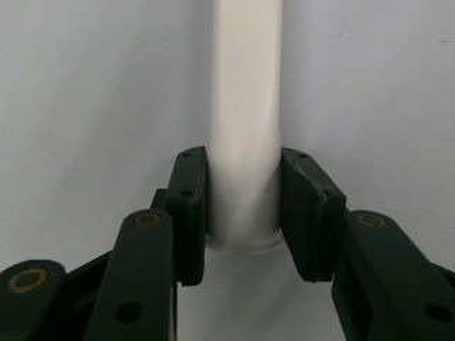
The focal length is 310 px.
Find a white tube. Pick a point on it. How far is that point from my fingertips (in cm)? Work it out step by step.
Where the fingertips would meet: at (247, 176), depth ~ 11.2 cm
White tube: at (243, 149), depth ~ 8.8 cm
Ahead = object depth - fingertip depth = 8.8 - 11.2 = -2.4 cm
Right of the fingertips ~ -0.3 cm
Down from the fingertips ~ -0.8 cm
Total distance = sqrt(ahead**2 + right**2 + down**2) = sqrt((-2.4)**2 + (-0.3)**2 + (-0.8)**2) = 2.5 cm
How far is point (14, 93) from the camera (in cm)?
11.2
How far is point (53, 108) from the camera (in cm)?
11.2
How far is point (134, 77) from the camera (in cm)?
10.8
